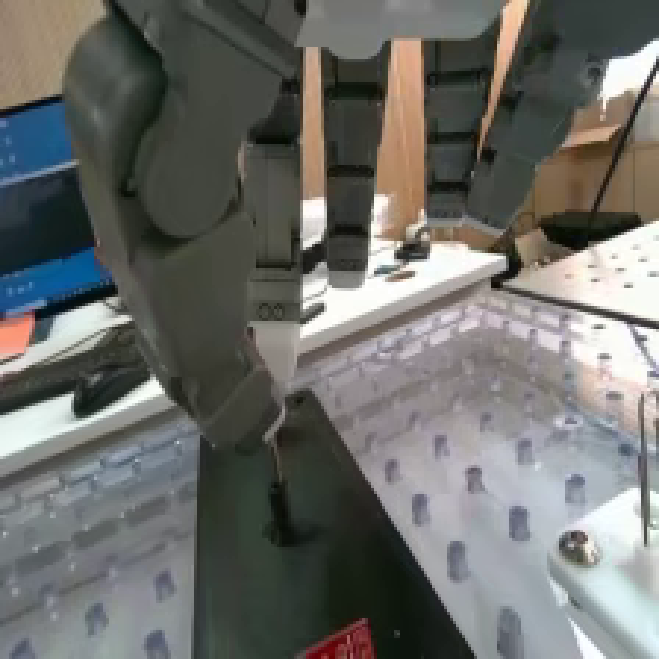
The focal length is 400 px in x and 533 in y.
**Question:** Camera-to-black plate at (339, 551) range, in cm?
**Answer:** Around 13.2 centimetres.

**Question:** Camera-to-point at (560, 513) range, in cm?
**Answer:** Around 13.6 centimetres.

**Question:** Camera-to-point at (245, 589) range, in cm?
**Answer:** Around 12.8 centimetres.

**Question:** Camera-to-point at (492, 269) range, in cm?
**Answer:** Around 68.1 centimetres.

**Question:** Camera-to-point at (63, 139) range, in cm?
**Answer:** Around 82.2 centimetres.

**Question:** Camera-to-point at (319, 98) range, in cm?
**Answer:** Around 237.5 centimetres.

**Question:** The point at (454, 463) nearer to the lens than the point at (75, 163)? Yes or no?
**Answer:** yes

